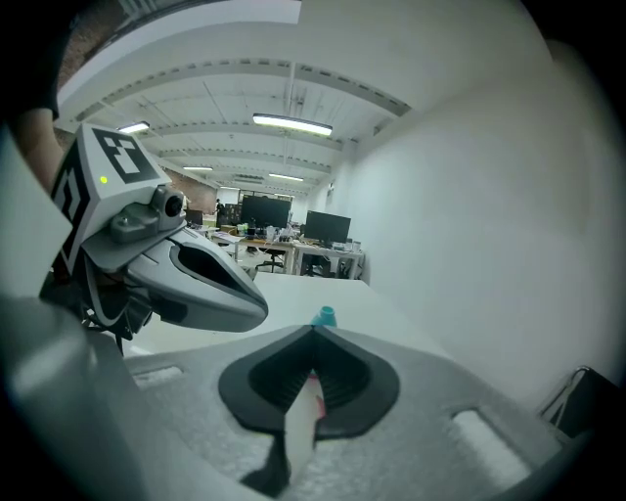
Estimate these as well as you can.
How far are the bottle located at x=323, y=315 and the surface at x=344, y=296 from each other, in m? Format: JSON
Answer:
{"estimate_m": 0.42}
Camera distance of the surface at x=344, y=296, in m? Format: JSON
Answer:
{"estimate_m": 0.63}
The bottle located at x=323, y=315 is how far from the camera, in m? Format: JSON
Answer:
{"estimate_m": 0.24}
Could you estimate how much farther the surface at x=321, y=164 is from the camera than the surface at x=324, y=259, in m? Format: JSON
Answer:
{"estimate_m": 1.66}
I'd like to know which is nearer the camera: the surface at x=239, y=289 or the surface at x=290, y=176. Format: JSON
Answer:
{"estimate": "surface at x=239, y=289"}
